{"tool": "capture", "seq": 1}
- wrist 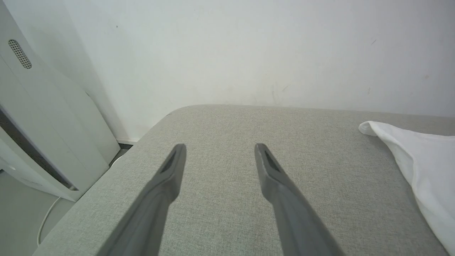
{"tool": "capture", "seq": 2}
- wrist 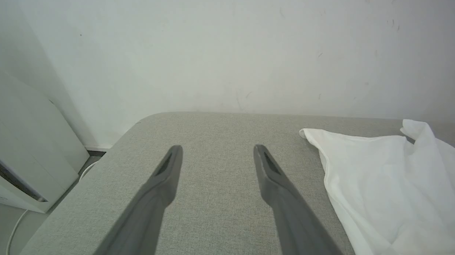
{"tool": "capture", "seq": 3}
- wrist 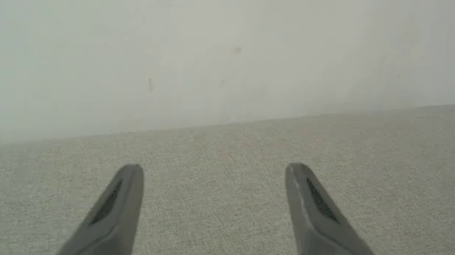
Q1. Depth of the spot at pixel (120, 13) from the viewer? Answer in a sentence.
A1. From the look of it, the spot at pixel (120, 13) is 0.430 m from the camera.

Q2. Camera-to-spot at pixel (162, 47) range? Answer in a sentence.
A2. The spot at pixel (162, 47) lies at roughly 0.470 m from the camera.

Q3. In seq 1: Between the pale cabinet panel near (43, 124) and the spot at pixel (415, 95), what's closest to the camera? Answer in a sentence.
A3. For the pale cabinet panel near (43, 124) versus the spot at pixel (415, 95), closer to the camera is the spot at pixel (415, 95).

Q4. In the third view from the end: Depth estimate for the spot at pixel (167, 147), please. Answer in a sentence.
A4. From where the picture was taken, the spot at pixel (167, 147) is about 0.327 m away.

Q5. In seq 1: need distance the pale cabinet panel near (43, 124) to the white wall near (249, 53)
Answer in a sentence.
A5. The distance of the pale cabinet panel near (43, 124) from the white wall near (249, 53) is about 0.675 m.

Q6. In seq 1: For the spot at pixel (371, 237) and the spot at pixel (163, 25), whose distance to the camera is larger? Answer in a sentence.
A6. Depth comparison of the spot at pixel (371, 237) and the spot at pixel (163, 25): the farther is the spot at pixel (163, 25).

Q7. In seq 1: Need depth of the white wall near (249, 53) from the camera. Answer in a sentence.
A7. From where the picture was taken, the white wall near (249, 53) is about 0.513 m away.

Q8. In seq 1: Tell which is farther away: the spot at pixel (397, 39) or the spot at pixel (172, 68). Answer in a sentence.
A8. Given the spot at pixel (397, 39) and the spot at pixel (172, 68), the farther one from the lens is the spot at pixel (172, 68).

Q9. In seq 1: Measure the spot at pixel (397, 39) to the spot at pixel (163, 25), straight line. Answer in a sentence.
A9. The actual distance between the spot at pixel (397, 39) and the spot at pixel (163, 25) is close to 0.629 m.

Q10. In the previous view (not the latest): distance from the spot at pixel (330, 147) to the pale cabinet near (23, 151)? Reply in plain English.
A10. Straight-line distance, the spot at pixel (330, 147) to the pale cabinet near (23, 151): 0.884 m.

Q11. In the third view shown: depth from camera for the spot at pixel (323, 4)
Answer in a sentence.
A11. The distance between the lens and the spot at pixel (323, 4) is 0.514 m.

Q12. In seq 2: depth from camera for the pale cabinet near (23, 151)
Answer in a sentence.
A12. The estimated depth of the pale cabinet near (23, 151) from the camera is 0.549 m.

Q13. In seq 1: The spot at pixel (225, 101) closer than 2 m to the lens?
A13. Yes

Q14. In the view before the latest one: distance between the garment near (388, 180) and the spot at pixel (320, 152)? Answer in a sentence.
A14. The segment joining the garment near (388, 180) and the spot at pixel (320, 152) has a length of 0.098 m.

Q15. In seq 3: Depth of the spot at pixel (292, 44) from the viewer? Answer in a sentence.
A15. The estimated depth of the spot at pixel (292, 44) from the camera is 0.532 m.

